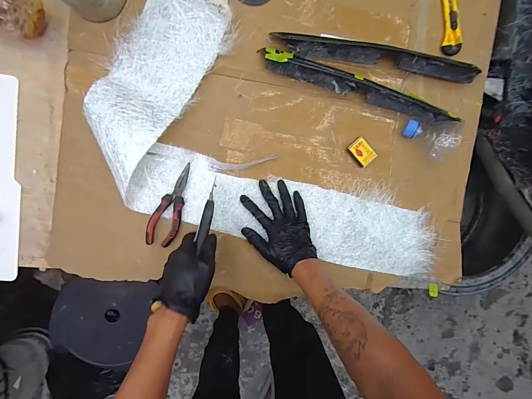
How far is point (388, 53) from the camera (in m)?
0.512
